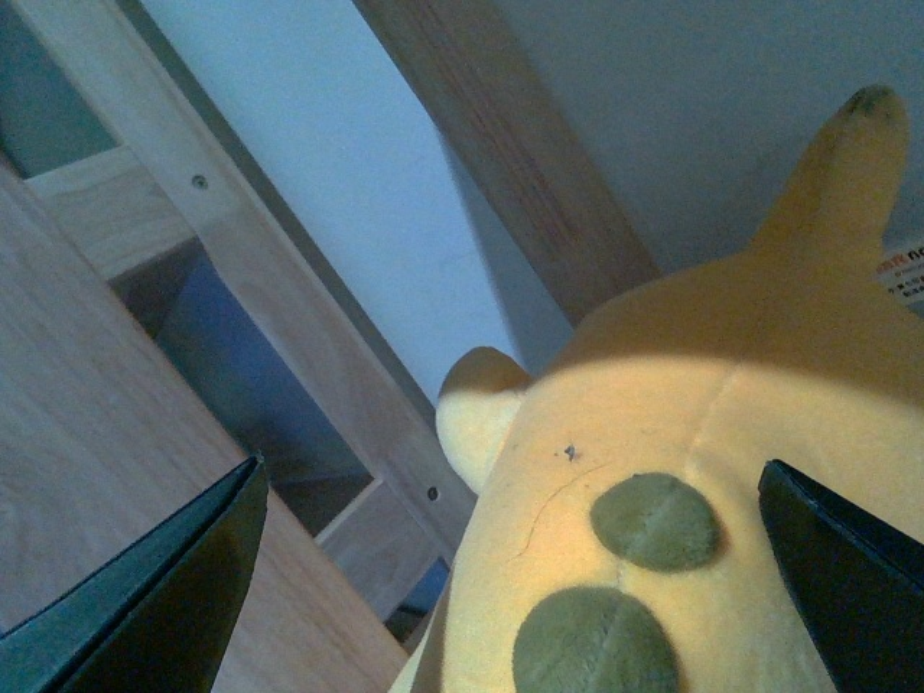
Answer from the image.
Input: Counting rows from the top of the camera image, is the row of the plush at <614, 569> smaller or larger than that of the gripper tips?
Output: The row number is larger for the plush at <614, 569>.
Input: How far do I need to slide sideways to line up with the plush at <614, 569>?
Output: That's 0.6in to the right.
